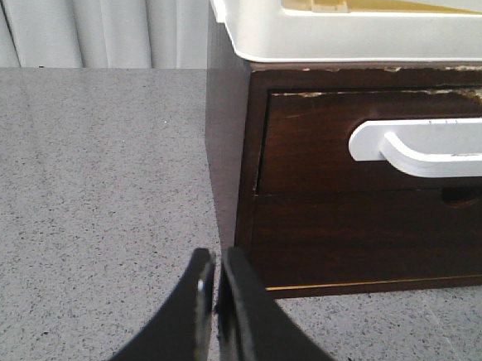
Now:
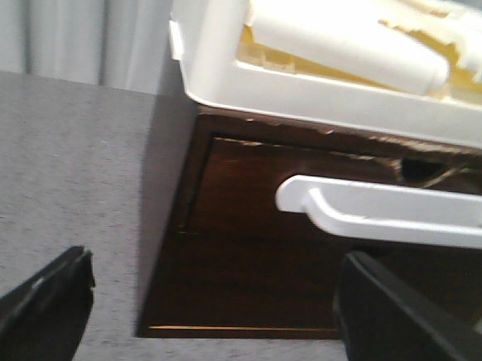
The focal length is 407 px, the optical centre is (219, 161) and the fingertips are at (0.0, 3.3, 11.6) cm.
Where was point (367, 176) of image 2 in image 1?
[449, 111]
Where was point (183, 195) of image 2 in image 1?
[249, 159]
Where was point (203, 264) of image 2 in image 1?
[282, 225]
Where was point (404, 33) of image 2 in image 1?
out of view
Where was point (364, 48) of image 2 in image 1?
out of view
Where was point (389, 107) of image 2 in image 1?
[464, 31]
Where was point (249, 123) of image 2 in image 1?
[307, 73]
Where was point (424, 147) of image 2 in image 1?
out of view
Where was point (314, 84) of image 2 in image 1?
[372, 21]
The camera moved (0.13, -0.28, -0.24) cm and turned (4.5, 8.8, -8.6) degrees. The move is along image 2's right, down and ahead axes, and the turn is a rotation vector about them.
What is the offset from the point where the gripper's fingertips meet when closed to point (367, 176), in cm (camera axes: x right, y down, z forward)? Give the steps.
Match in image 1: (449, 111)
Lens distortion: small
Without the rotation = (449, 111) rotated by (-4.5, -8.8, 8.6) degrees = (374, 173)
Parallax in x = 374 − 367 = 7 px, too small to triangulate
Depth by eye ≈ 28.8 cm
Right of the camera = (x − centre x) × depth / focal length = (367 − 219) × 28.8 / 407 = 10.5 cm
Down from the camera = (y − centre y) × depth / focal length = (176 − 161) × 28.8 / 407 = 1.1 cm
From the fingertips = (right, down, depth) − fingertips = (10.5, 1.1, 28.8) − (0.0, 3.3, 11.6) = (10.5, -2.2, 17.2) cm
Between the fingers? no
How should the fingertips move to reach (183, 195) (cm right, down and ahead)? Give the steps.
Match in image 1: (249, 159)
Lens distortion: small
Without the rotation = (249, 159) rotated by (-4.5, -8.8, 8.6) degrees = (184, 191)
Parallax in y = 191 − 195 = -4 px, too small to triangulate
Depth by eye ≈ 26.9 cm
Right of the camera = (x − centre x) × depth / focal length = (183 − 219) × 26.9 / 407 = -2.4 cm
Down from the camera = (y − centre y) × depth / focal length = (195 − 161) × 26.9 / 407 = 2.2 cm
From the fingertips = (right, down, depth) − fingertips = (-2.4, 2.2, 26.9) − (0.0, 3.3, 11.6) = (-2.4, -1.1, 15.3) cm
Between the fingers? no
